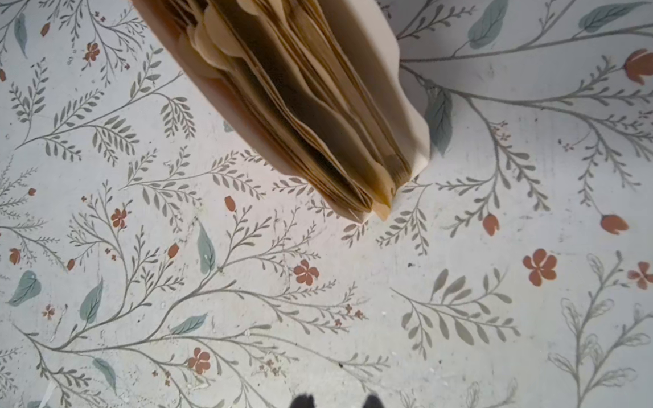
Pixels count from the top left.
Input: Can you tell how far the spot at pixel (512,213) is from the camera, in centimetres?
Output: 20 cm
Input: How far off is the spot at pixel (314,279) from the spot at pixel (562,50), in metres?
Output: 0.18 m
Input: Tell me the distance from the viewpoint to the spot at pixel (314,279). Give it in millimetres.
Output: 229 mm
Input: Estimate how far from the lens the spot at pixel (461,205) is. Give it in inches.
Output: 8 in
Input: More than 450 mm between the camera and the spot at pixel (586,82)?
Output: no
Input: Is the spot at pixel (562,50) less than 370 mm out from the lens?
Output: yes
